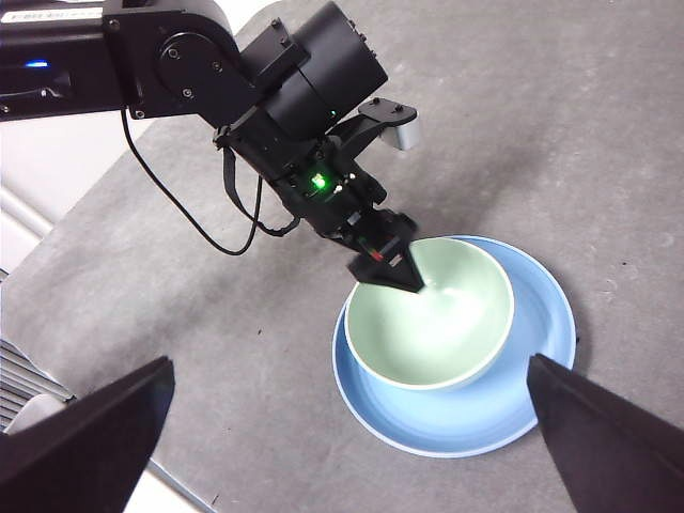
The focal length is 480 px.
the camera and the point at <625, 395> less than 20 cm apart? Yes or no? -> No
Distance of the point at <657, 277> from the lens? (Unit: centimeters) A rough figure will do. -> 39 cm
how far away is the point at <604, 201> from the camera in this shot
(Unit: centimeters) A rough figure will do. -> 45 cm
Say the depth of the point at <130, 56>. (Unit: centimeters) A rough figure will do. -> 25 cm
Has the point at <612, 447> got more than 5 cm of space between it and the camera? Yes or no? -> Yes
